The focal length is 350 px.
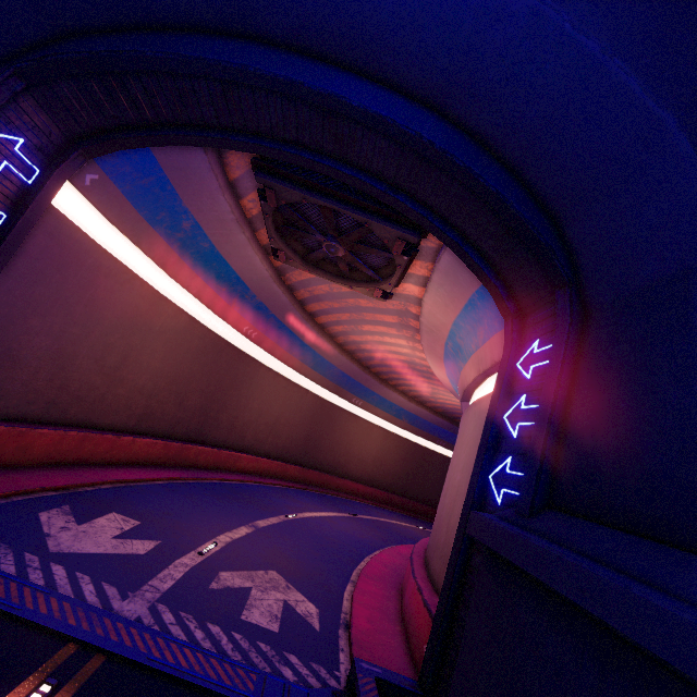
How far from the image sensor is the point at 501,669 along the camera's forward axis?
5.10 meters

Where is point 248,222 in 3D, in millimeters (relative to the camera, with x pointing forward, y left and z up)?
(14766, 4222, 5329)

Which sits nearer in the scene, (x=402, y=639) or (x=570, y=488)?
(x=570, y=488)

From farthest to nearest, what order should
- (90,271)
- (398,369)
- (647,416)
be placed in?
(398,369) → (90,271) → (647,416)

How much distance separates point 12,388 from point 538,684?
14693 millimetres

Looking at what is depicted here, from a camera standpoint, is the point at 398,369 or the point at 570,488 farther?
the point at 398,369

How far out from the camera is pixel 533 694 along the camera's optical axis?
4441 millimetres

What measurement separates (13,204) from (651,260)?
13.6 meters

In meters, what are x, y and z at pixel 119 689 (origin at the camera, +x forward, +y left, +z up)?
(5.14, 3.38, -5.04)

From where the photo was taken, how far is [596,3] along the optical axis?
5.45 metres

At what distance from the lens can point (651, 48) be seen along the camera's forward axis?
5328 mm

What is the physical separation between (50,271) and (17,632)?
31.0 ft

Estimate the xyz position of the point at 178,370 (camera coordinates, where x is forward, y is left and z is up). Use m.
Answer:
(18.31, 8.96, -1.17)

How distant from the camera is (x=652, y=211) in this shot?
5.56 meters

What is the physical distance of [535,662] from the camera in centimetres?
459

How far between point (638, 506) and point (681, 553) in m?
0.75

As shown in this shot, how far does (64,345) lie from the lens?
39.5 feet

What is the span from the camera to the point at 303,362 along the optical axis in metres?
28.4

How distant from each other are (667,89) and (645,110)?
1.17 feet

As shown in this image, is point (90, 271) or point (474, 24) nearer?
point (474, 24)

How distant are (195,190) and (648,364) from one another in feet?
44.0

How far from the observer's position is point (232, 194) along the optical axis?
42.7 feet

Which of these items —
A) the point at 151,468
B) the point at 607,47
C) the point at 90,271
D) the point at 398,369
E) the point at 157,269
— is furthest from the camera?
the point at 398,369
